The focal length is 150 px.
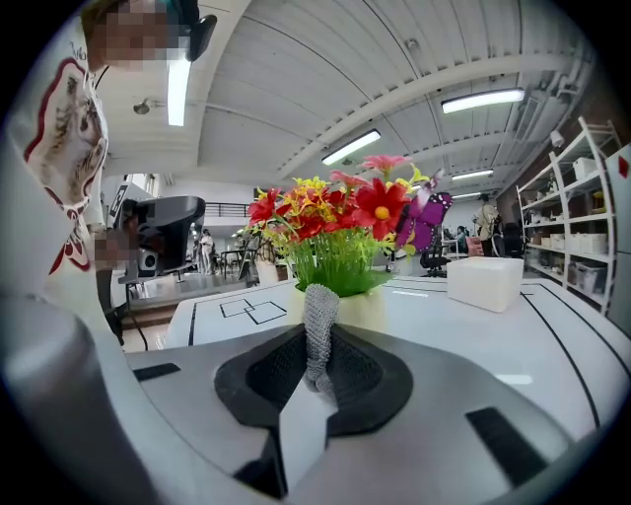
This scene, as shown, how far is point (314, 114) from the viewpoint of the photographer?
1.840m

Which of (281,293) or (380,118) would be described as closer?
(281,293)

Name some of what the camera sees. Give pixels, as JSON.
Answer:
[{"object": "cloth", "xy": [319, 331]}]

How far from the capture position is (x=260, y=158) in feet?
9.425

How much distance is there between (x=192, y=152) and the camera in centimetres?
186.1

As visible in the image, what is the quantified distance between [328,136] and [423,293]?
2866mm

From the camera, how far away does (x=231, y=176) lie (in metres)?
3.055

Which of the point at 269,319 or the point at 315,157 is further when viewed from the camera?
the point at 315,157

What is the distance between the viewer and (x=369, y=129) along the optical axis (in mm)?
2210

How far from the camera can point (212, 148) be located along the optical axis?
7.046ft

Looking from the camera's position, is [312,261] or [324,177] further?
[324,177]

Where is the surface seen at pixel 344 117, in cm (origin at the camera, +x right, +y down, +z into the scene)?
(42.9, -216.6, 191.4)

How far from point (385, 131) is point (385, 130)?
3.0 cm

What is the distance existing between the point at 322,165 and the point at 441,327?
4.024 meters

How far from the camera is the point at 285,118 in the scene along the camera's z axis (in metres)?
1.862

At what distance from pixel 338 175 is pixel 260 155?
3553 mm

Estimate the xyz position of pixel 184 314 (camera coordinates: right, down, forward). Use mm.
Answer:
(-306, 144, 260)

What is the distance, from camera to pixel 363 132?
2.302 metres
